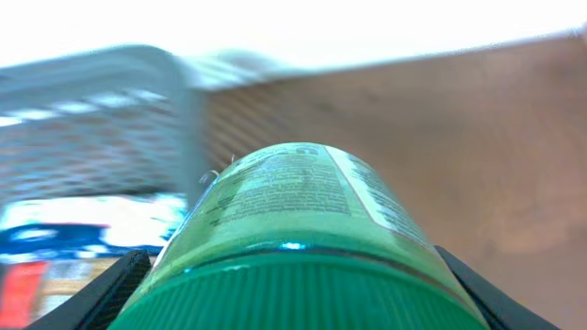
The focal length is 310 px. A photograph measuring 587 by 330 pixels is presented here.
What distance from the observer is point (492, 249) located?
426 mm

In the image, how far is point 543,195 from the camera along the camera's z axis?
1.464 feet

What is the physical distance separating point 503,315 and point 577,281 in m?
0.487

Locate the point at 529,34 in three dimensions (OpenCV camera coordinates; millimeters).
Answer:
(415, -229, 535)

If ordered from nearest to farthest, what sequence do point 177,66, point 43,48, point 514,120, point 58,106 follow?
1. point 177,66
2. point 58,106
3. point 43,48
4. point 514,120

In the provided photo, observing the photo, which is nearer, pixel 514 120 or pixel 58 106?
pixel 58 106

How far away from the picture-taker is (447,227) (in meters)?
0.441

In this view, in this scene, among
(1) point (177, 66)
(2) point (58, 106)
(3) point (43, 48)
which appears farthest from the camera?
(3) point (43, 48)

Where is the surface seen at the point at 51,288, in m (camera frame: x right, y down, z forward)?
(-0.311, 0.159, 0.385)

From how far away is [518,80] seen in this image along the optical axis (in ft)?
1.702

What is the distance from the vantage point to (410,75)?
54.1 cm

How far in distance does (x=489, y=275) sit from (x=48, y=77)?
1.790 ft

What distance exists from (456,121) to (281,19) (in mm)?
323

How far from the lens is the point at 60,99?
0.262 m

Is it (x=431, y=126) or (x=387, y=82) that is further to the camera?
(x=387, y=82)

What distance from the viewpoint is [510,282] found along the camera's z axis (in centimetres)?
40.9

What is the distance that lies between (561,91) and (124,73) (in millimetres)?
636

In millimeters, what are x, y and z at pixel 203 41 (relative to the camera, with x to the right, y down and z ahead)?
(-135, -187, 457)

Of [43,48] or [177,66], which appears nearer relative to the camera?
[177,66]

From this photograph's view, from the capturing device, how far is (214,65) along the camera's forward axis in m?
0.511

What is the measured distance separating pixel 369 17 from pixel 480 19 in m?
0.187

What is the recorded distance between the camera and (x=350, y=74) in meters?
0.555

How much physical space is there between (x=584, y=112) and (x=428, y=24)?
0.285 metres
